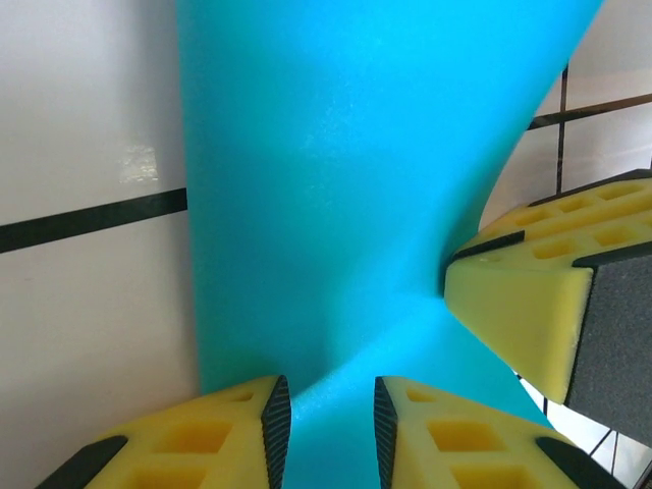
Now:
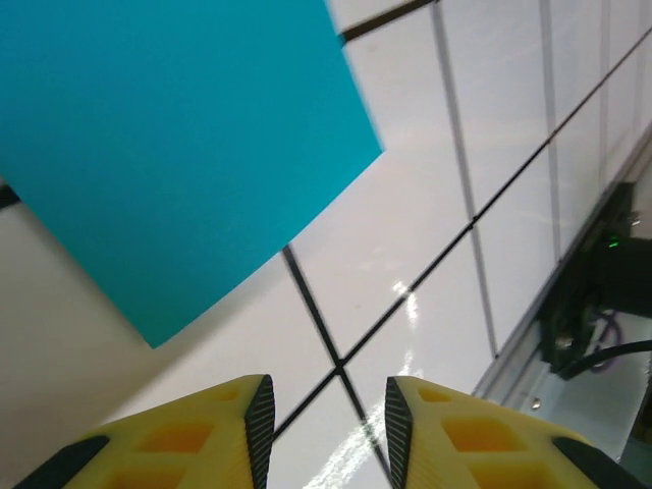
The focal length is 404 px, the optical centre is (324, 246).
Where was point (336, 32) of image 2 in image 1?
hidden
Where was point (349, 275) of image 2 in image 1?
out of view
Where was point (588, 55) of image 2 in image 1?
out of view
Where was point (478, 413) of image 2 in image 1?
on the gripper
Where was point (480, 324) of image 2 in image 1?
out of view
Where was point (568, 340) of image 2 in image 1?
out of view
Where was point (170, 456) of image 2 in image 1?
on the gripper
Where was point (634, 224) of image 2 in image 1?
out of view
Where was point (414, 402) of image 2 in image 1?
on the gripper
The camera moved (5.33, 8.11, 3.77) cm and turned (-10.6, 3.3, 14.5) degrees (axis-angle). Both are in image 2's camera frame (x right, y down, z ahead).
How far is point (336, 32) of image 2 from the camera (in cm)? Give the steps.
Match in image 1: hidden, so can't triangulate
Depth by eye ~ 12.1 cm
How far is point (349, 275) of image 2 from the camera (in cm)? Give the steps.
Match in image 1: out of view, so can't triangulate
Depth by eye ~ 14.4 cm
